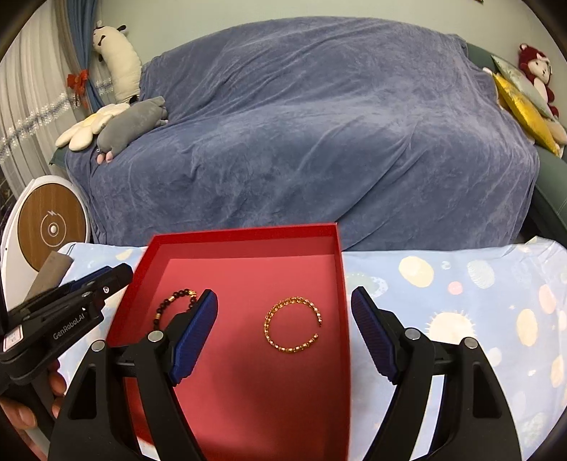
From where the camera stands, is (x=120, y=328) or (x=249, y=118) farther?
(x=249, y=118)

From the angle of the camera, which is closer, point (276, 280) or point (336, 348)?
point (336, 348)

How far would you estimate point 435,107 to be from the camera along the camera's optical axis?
617mm

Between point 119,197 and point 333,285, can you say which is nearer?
point 333,285

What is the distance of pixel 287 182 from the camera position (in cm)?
64.7

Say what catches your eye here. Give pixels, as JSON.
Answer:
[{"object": "beaded bracelet", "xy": [170, 300]}, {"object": "gold bangle", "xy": [293, 324]}]

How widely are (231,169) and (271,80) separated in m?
0.499

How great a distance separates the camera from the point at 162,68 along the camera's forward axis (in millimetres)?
957

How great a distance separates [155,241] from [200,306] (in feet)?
0.716

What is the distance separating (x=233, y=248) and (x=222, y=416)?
0.636 ft

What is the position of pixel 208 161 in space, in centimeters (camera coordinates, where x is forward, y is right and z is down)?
(65.8, -24.1, -22.3)

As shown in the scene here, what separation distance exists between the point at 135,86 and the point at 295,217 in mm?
1514

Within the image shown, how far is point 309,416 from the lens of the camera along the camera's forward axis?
0.452 feet

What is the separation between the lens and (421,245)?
63.5 cm

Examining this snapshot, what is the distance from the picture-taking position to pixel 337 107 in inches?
26.86

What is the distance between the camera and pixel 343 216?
661 millimetres

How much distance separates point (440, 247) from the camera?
621mm

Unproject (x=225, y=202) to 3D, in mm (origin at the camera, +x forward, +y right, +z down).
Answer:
(720, -195, -95)
